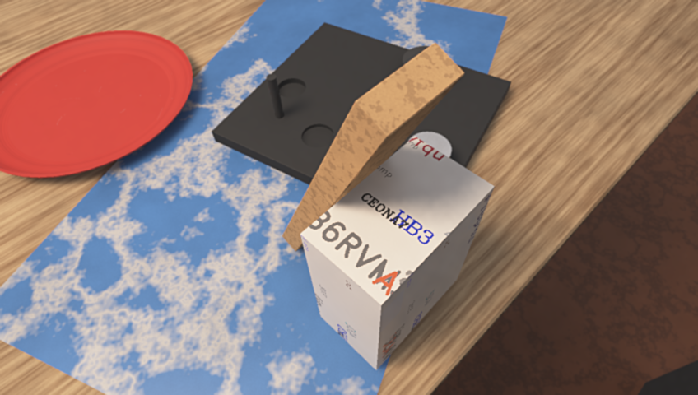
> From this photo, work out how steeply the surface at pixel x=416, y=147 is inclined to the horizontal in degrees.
0°
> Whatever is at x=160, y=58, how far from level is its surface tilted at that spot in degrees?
15°
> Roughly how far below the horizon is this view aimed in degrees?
55°
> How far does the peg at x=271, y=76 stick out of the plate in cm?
4.5 cm
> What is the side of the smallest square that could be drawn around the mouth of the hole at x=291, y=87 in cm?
2.9 cm
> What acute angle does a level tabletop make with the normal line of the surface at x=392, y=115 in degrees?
66°
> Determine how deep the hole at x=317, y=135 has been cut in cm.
0.4 cm
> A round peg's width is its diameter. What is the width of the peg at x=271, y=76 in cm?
0.8 cm
